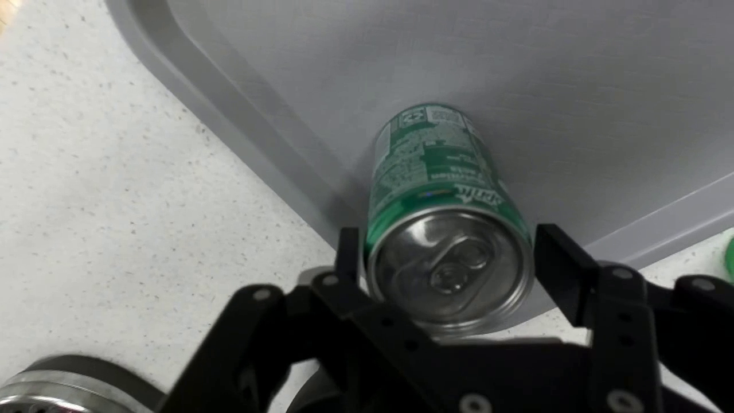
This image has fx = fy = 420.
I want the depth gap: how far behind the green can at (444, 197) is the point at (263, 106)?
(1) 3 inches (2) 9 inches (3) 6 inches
1
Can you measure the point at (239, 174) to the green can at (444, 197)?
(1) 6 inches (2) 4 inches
1
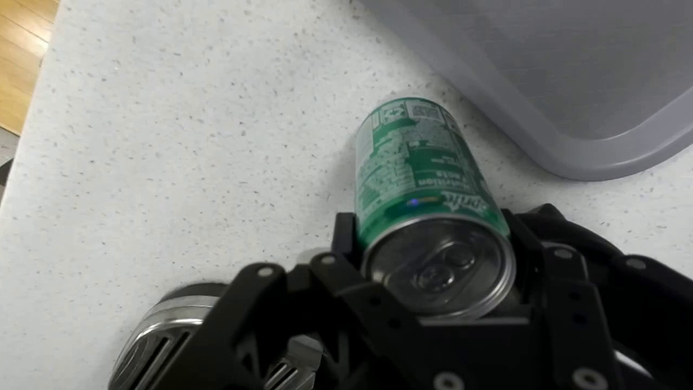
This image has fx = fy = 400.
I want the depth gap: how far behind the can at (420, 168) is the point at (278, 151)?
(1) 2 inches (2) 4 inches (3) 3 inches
2
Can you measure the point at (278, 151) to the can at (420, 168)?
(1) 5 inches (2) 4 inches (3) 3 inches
1
